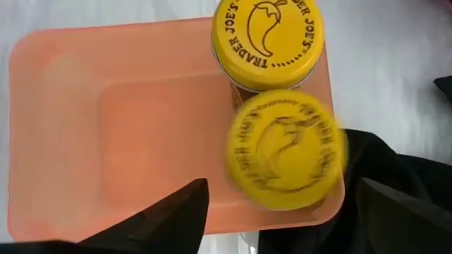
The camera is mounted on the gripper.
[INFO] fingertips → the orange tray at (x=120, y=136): 7 inches
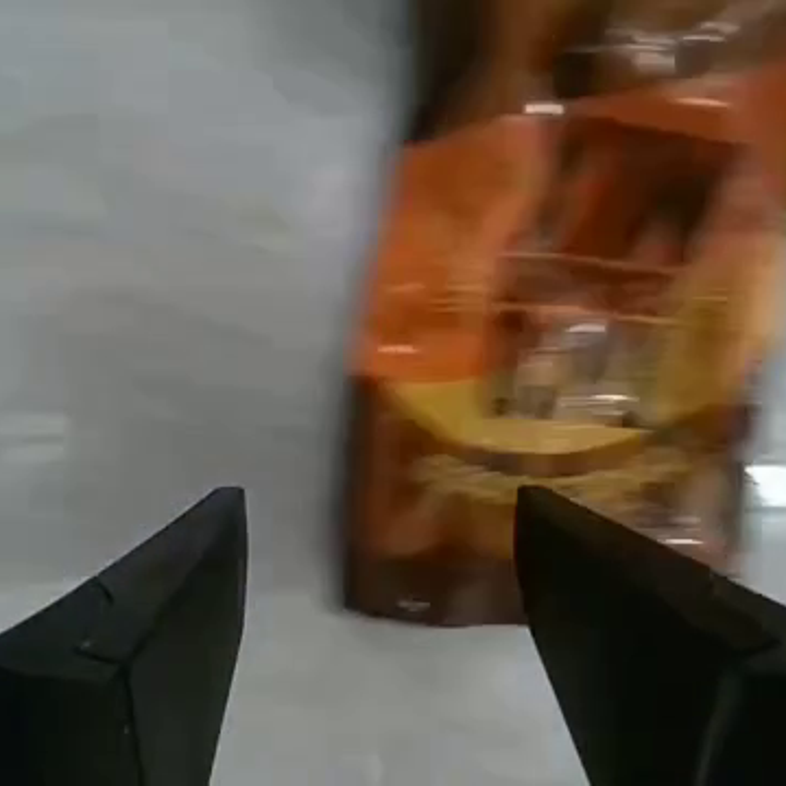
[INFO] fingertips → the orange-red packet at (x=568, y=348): 2 inches
